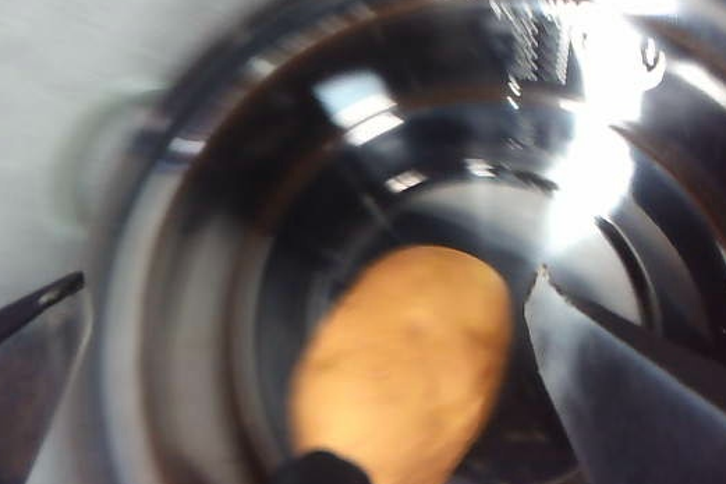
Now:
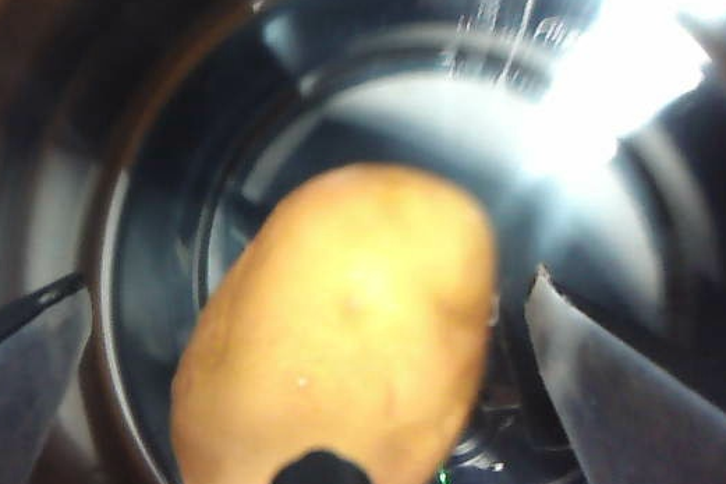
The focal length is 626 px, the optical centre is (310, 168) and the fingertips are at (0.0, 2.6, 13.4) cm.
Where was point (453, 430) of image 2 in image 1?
[475, 413]
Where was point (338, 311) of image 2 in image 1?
[404, 333]
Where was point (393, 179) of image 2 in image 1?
[444, 254]
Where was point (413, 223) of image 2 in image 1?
[453, 282]
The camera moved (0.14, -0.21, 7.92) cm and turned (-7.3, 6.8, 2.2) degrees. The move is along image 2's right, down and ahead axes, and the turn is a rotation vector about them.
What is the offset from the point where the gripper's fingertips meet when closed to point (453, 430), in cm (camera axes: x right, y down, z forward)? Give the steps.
Same point in image 1: (475, 413)
Lens distortion: small
Without the rotation = (475, 413) rotated by (7.3, -6.8, -2.2) degrees = (400, 316)
Disparity in y = 316 - 430 = -114 px
Pixels from centre = 316 - 168 = 148 px
Depth = (focal length * move down - pixels from centre * move ahead) / disparity = (626 * (-0.21) - 148 * 7.92) / (-114) = (-131.46 - 1172.16) / (-114) = -1303.62 / (-114) = 11.4 cm
Right of the camera = (x - centre x) * depth / focal length = (453 - 310) * 11.4 / 626 = 2.6 cm
Down from the camera = (y - centre y) * depth / focal length = (430 - 168) * 11.4 / 626 = 4.8 cm
From the fingertips = (right, down, depth) - fingertips = (2.6, 4.8, 11.4) - (0.0, 2.6, 13.4) = (2.6, 2.2, -2.0) cm
Between the fingers? maybe
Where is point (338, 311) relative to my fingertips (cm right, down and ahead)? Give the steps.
Same point in image 1: (404, 333)
Lens distortion: small
Without the rotation = (404, 333) rotated by (7.3, -6.8, -2.2) degrees = (332, 246)
Disparity in y = 246 - 311 = -65 px
Pixels from centre = 246 - 168 = 78 px
Depth = (focal length * move down - pixels from centre * move ahead) / disparity = (626 * (-0.21) - 78 * 7.92) / (-65) = (-131.46 - 617.76) / (-65) = -749.22 / (-65) = 11.5 cm
Right of the camera = (x - centre x) * depth / focal length = (338 - 310) * 11.5 / 626 = 0.5 cm
Down from the camera = (y - centre y) * depth / focal length = (311 - 168) * 11.5 / 626 = 2.6 cm
From the fingertips = (right, down, depth) - fingertips = (0.5, 2.6, 11.5) - (0.0, 2.6, 13.4) = (0.5, 0.0, -1.9) cm
Between the fingers? yes
